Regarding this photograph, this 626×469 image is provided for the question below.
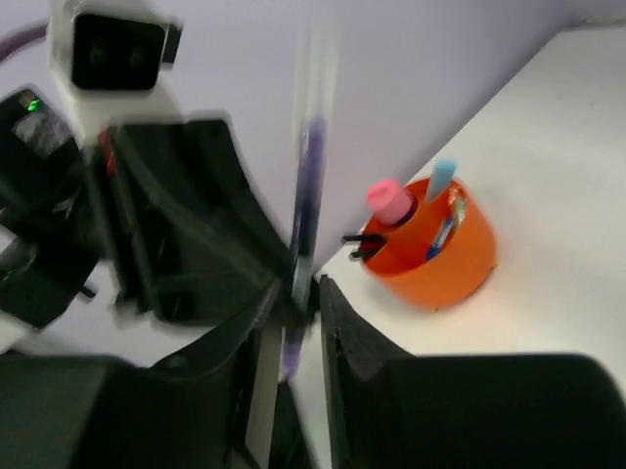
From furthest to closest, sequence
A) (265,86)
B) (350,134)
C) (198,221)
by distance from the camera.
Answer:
(350,134)
(265,86)
(198,221)

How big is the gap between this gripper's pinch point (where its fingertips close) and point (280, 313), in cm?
2.8

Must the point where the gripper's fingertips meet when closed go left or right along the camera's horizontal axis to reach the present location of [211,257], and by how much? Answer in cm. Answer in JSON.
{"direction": "left", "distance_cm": 4.0}

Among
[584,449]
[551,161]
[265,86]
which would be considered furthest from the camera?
[265,86]

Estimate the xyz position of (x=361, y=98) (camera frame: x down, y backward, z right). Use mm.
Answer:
(-224, -621, 75)

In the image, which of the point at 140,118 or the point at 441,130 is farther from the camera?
the point at 441,130

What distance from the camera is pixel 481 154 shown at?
1.896 ft

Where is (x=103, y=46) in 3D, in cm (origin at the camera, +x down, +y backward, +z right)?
(-8.4, -16.9, -9.3)

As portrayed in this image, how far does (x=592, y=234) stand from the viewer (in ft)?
1.27

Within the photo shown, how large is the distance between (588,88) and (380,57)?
289mm

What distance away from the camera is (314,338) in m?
0.58

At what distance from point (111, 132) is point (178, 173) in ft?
0.12

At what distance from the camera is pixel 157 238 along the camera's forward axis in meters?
0.17

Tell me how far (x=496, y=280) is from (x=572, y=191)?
0.443ft

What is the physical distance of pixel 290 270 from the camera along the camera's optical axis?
0.15 metres

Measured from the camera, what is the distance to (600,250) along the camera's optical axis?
0.37 metres

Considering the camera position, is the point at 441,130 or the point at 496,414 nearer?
the point at 496,414

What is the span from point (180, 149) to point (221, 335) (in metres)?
0.12

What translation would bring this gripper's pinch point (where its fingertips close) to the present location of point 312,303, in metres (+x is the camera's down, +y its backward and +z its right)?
(0.007, -0.003, 0.004)

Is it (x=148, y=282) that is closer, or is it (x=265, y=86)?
(x=148, y=282)

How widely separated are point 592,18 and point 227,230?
730 millimetres

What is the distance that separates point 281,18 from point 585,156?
17.13 inches

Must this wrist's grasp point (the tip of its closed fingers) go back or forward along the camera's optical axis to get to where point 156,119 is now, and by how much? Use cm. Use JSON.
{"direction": "forward", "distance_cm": 3.2}

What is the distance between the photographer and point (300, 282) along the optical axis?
148 millimetres

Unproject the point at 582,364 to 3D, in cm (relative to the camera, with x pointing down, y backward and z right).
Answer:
(1.2, -3.5, 2.4)

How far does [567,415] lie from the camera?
0.100 ft

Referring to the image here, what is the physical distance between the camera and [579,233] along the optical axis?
0.40 meters
